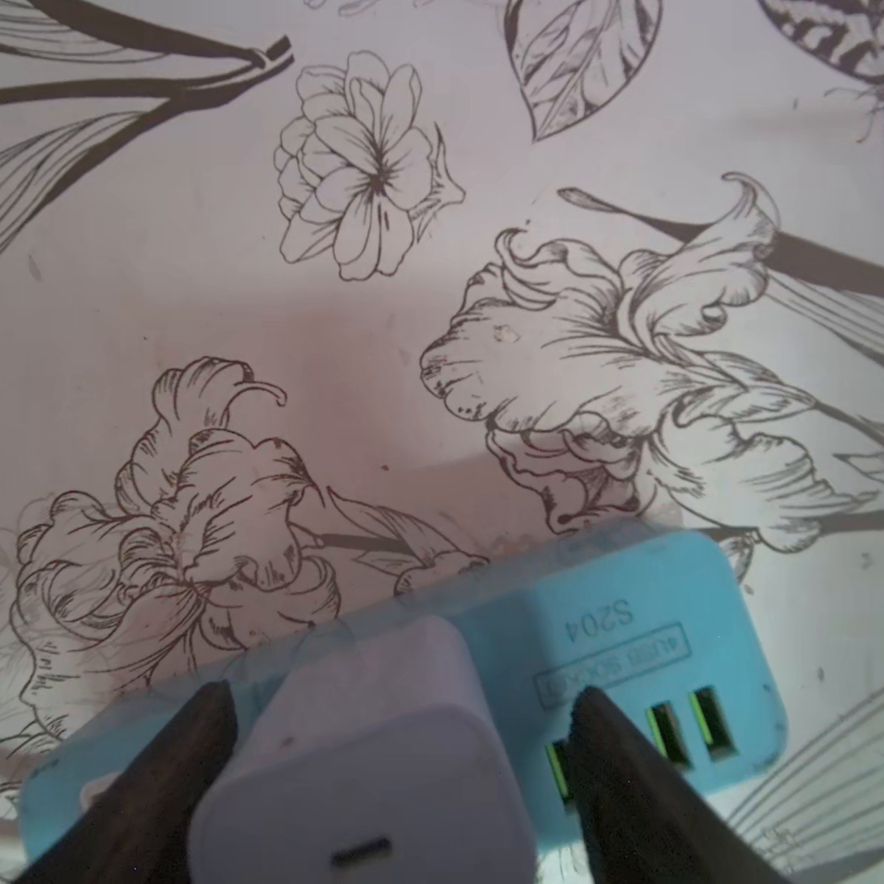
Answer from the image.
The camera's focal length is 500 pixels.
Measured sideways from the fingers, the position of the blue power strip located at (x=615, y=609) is 4.4 centimeters right.
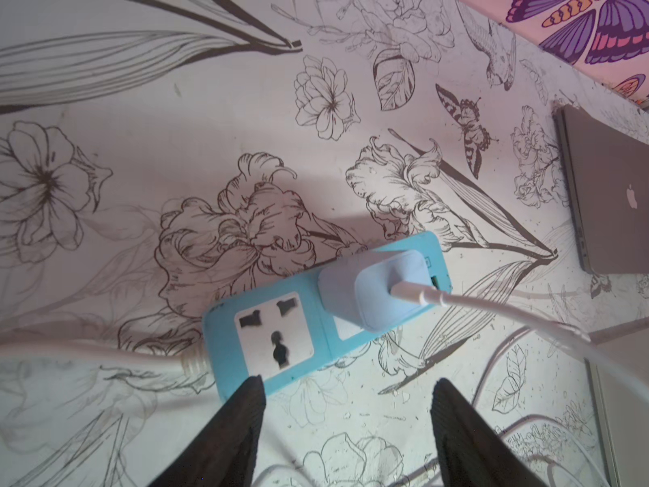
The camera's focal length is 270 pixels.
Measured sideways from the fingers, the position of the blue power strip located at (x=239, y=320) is 5.4 centimeters left.
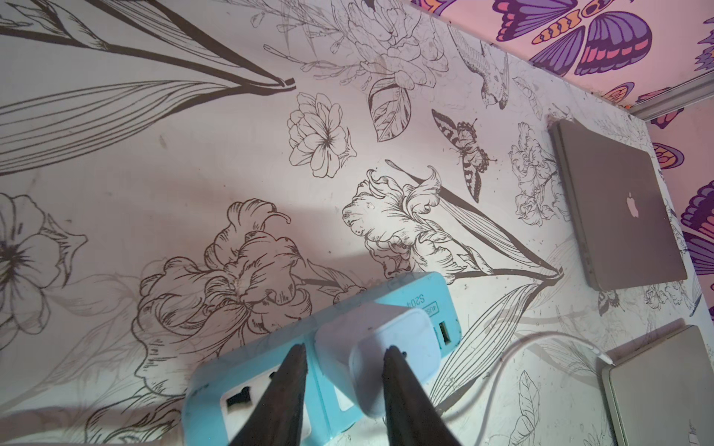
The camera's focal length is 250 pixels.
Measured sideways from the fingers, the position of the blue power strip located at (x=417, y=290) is 4.7 centimeters right.
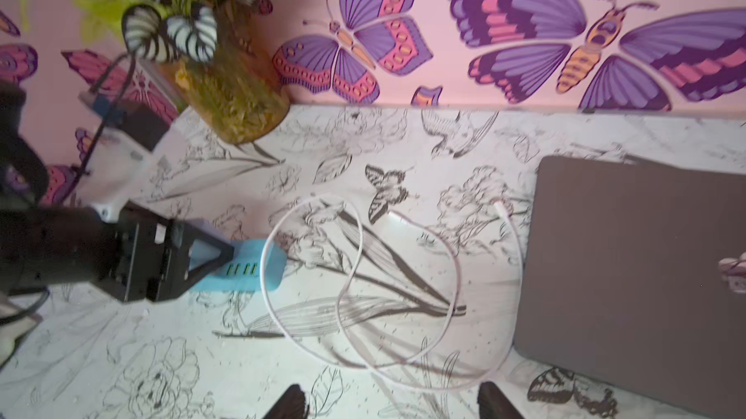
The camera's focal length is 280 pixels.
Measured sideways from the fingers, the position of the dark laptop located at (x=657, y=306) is 21.2 centimeters right.
